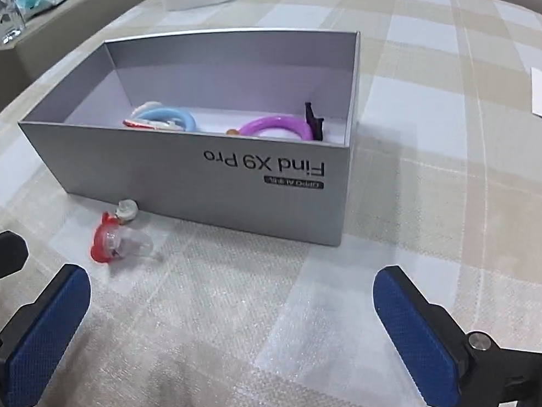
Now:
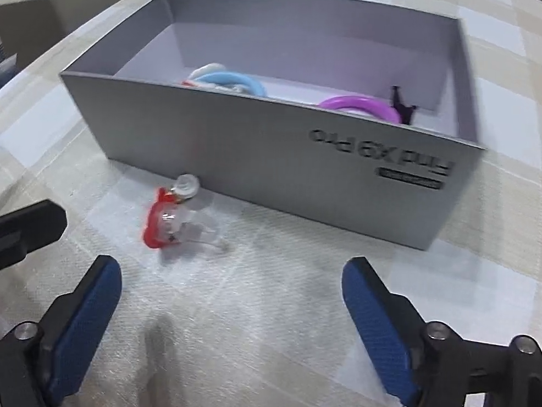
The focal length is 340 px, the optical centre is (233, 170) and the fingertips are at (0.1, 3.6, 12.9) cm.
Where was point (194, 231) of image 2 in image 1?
[134, 246]
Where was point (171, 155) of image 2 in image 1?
[115, 186]
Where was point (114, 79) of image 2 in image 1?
[63, 125]
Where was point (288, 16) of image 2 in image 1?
[217, 52]
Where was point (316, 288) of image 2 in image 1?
[236, 286]
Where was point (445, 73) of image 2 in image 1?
[351, 84]
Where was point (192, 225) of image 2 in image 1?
[132, 241]
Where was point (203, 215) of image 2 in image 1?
[141, 232]
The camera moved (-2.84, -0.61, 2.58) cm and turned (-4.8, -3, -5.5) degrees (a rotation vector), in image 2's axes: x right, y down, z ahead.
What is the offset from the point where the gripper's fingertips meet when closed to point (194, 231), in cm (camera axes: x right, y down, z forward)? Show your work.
Match in image 1: (134, 246)
Lens distortion: too large to triangulate
Depth by eye: about 14.4 cm
Right of the camera = (x - centre x) * depth / focal length = (194 - 233) * 14.4 / 340 = -1.7 cm
Down from the camera = (y - centre y) * depth / focal length = (231 - 170) * 14.4 / 340 = 2.6 cm
From the fingertips = (right, down, depth) - fingertips = (-1.7, 2.6, 14.4) - (0.1, 3.6, 12.9) = (-1.8, -1.0, 1.5) cm
Would closing now pinch that exact spot? no
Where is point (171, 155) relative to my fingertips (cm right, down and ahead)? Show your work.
Match in image 1: (115, 186)
Lens distortion: too large to triangulate
Depth by eye: about 15.8 cm
Right of the camera = (x - centre x) * depth / focal length = (171 - 233) * 15.8 / 340 = -2.9 cm
Down from the camera = (y - centre y) * depth / focal length = (155 - 170) * 15.8 / 340 = -0.7 cm
From the fingertips = (right, down, depth) - fingertips = (-2.9, -0.7, 15.8) - (0.1, 3.6, 12.9) = (-3.0, -4.3, 2.9) cm
Would closing now pinch that exact spot? no
